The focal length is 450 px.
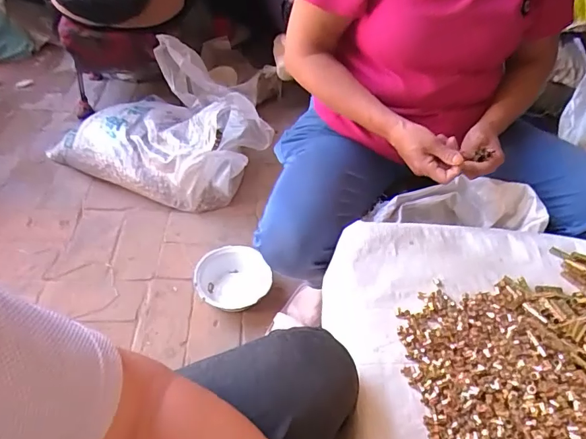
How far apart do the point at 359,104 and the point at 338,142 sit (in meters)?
0.102

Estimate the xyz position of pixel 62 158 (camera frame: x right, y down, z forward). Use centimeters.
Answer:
(-64.6, -17.2, 128.0)

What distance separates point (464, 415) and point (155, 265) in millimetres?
813

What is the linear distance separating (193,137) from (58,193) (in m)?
0.412

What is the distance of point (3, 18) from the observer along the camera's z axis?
62.10 inches

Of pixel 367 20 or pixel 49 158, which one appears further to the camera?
pixel 49 158

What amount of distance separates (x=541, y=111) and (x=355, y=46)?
47.80 inches

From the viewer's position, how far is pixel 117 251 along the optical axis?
112.4 cm

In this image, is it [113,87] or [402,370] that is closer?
[402,370]

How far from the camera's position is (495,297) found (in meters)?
0.632

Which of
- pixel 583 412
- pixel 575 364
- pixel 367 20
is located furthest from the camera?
pixel 367 20

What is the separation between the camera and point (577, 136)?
110.2cm

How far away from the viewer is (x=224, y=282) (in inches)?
43.19

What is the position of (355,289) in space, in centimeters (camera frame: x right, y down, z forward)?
(8.4, 9.4, 59.7)

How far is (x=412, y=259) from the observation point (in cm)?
66.6

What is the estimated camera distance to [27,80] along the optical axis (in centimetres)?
150.0

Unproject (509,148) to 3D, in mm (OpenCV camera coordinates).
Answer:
(404, -132, 822)

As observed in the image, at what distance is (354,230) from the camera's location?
2.190ft

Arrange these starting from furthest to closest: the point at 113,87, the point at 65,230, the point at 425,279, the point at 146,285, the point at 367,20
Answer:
the point at 113,87, the point at 65,230, the point at 146,285, the point at 367,20, the point at 425,279

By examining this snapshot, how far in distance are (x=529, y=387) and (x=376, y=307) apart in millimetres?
199

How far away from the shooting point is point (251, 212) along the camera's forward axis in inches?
49.15

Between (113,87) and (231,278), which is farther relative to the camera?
(113,87)

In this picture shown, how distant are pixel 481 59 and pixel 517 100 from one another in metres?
0.143
